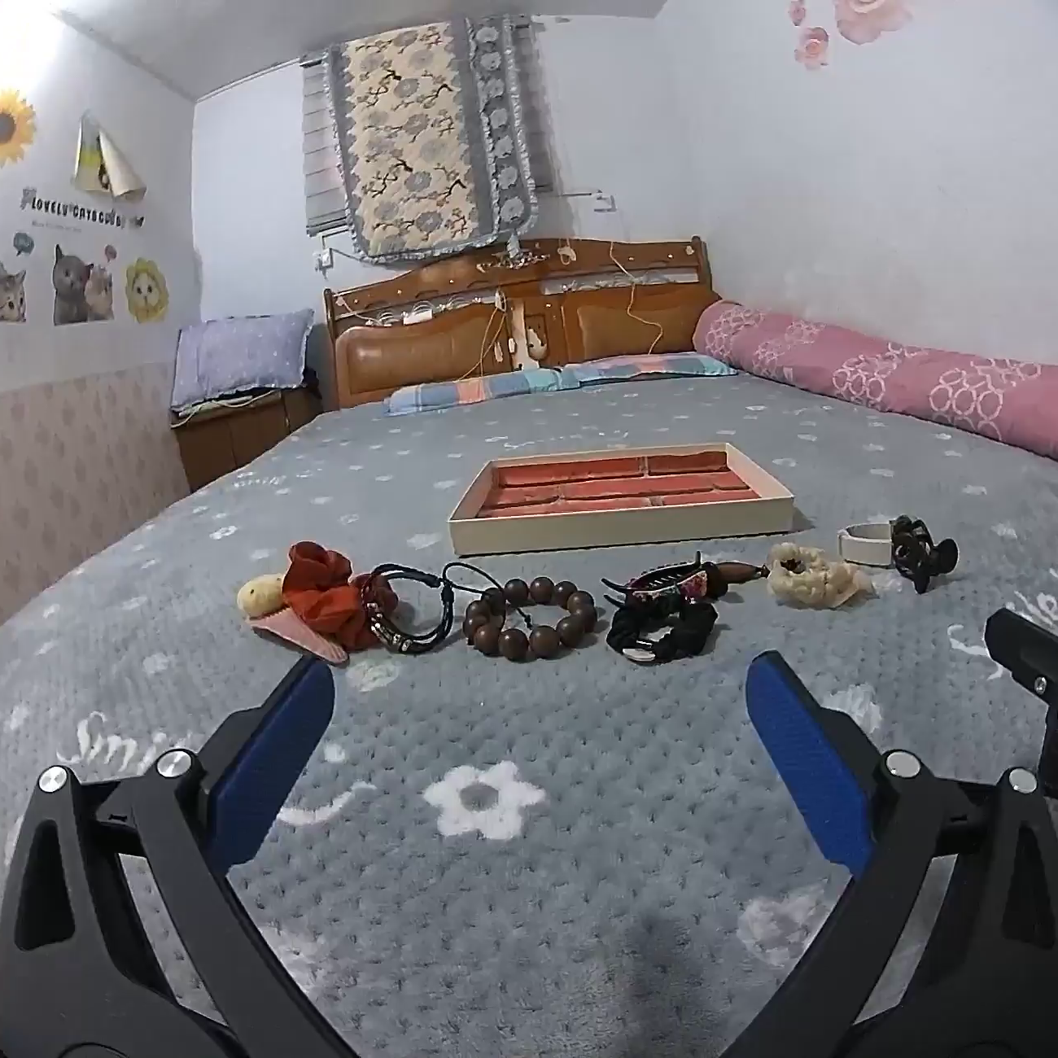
Would the cream scrunchie at pixel (824,585) mostly fit inside a crop of the image's right half?
(A) no
(B) yes
Answer: B
If an object at the centre and the black scrunchie at pixel (692,618) were listed from right to left, would the black scrunchie at pixel (692,618) be listed before or after the centre object?
(A) after
(B) before
Answer: B
